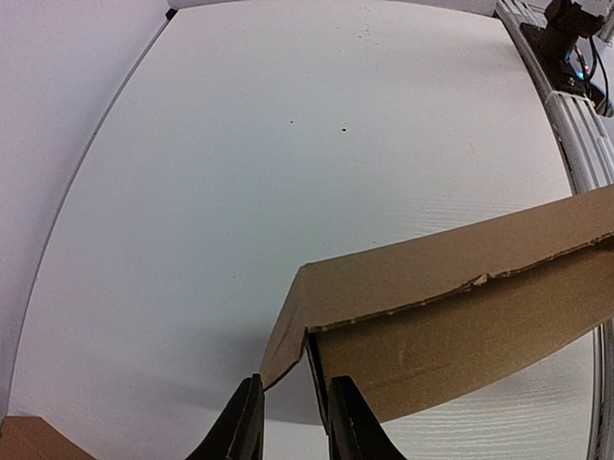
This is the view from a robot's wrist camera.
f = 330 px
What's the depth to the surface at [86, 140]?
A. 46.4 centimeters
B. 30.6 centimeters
A
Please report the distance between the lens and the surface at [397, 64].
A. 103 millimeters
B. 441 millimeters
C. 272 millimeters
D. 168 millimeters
B
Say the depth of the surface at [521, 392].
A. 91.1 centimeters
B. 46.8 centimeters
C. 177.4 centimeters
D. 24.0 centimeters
D
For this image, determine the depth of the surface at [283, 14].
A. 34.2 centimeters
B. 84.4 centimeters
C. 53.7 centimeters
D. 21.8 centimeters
C
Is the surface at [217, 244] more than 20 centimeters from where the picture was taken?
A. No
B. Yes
B
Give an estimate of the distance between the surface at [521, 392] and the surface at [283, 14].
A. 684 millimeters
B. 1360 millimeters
A
